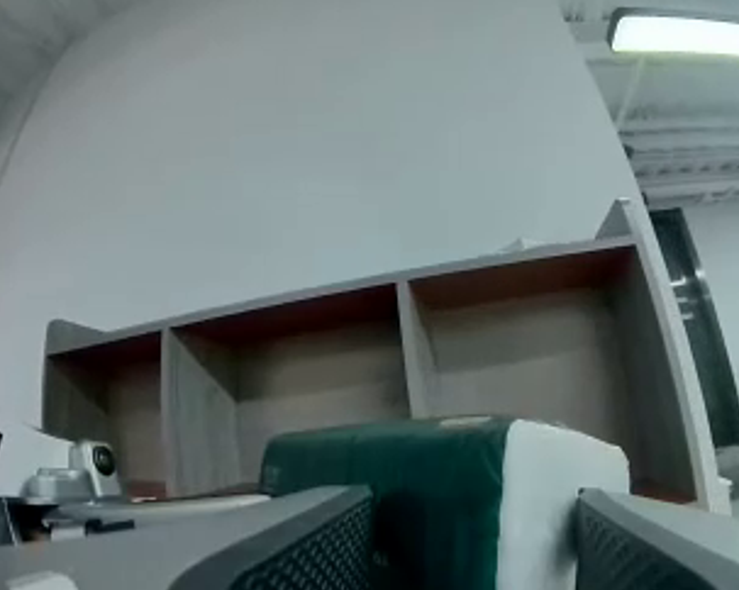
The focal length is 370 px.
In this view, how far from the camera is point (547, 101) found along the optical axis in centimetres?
55.1

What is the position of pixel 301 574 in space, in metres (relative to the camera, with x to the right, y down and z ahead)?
(-0.017, 0.057, 0.067)

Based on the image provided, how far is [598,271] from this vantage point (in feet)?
1.232

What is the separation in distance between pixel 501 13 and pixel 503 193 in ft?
1.604

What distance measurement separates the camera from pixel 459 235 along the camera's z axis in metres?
0.518

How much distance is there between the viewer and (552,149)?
1.695 ft

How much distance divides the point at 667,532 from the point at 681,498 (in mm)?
330

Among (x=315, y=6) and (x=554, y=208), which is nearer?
(x=554, y=208)

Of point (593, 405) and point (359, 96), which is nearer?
point (593, 405)

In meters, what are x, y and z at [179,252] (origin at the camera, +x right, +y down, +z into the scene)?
(-0.351, -0.078, 0.683)

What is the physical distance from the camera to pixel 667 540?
0.046 metres

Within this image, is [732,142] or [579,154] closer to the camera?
[579,154]

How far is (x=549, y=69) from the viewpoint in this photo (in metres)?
0.573

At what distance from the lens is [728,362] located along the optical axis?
84.84 inches

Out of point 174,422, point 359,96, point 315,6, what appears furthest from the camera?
point 315,6

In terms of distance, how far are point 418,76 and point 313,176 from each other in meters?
0.276

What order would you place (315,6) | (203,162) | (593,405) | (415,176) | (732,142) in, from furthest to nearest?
(732,142) → (315,6) → (203,162) → (415,176) → (593,405)

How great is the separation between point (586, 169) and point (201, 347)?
617mm

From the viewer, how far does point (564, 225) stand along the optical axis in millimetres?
472

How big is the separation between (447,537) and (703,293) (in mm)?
3716

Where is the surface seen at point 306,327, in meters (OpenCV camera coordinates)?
(-0.085, 0.043, 0.502)

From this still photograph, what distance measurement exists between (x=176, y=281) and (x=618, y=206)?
2.284ft

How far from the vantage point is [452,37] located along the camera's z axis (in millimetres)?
667
